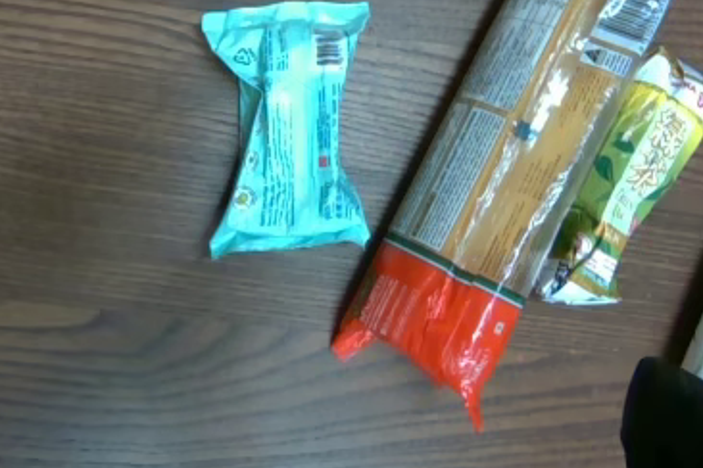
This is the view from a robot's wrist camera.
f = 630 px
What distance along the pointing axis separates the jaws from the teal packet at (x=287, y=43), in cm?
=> The approach-axis offset between the TCP and the teal packet at (x=287, y=43) is 22.9 cm.
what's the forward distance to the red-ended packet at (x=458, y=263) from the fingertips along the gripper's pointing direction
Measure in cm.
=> For the fingertips to be even with the red-ended packet at (x=458, y=263), the arm must advance 17.8 cm.
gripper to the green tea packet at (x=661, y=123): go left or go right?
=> To grasp the green tea packet at (x=661, y=123), the jaws have to slide right.
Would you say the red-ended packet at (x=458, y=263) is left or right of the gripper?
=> The lateral correction needed for the red-ended packet at (x=458, y=263) is to the right.
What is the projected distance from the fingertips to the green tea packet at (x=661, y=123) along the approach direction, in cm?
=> To be level with the green tea packet at (x=661, y=123), the gripper must still advance 22.0 cm.
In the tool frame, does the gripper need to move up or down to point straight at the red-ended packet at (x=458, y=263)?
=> In the gripper frame, the vertical direction toward the red-ended packet at (x=458, y=263) is down.
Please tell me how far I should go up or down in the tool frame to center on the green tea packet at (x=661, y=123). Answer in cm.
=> In the gripper's frame, the vertical correction needed to align with the green tea packet at (x=661, y=123) is 4.3 cm down.
